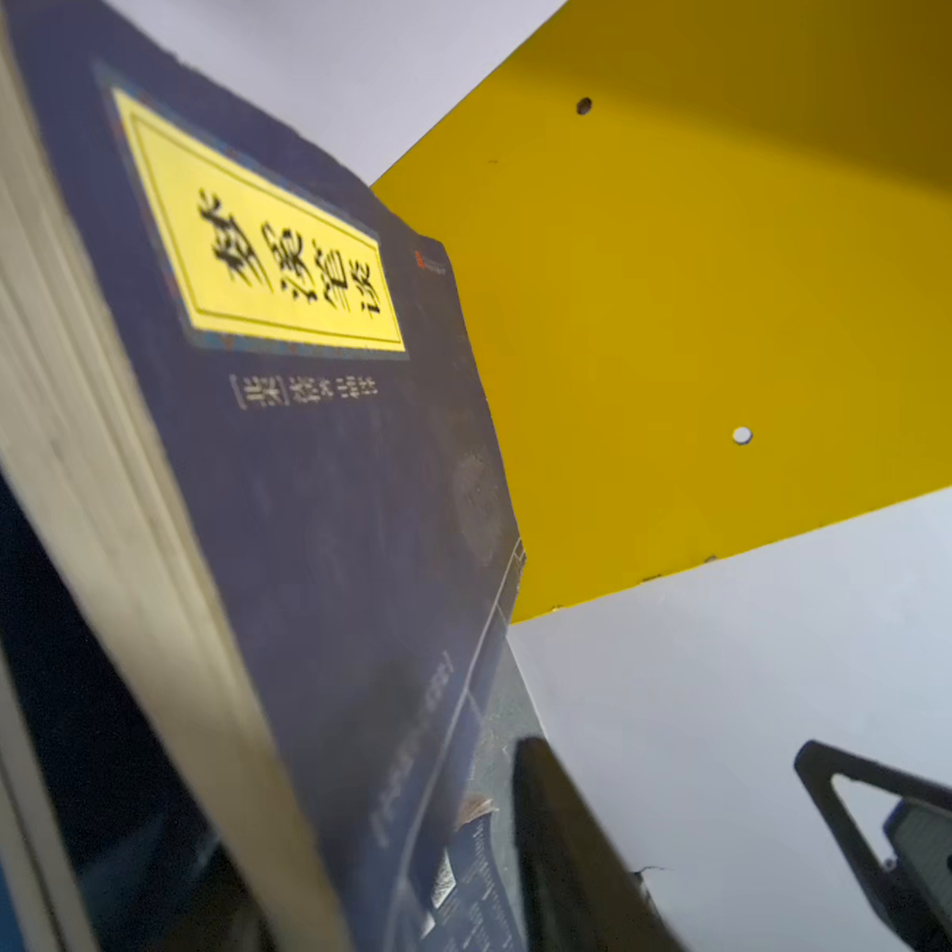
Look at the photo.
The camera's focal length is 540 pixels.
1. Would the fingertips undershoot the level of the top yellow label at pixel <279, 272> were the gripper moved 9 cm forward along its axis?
Nope.
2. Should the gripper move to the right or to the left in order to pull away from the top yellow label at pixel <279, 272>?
right
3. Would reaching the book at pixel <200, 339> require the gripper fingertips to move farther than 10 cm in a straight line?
Nope.
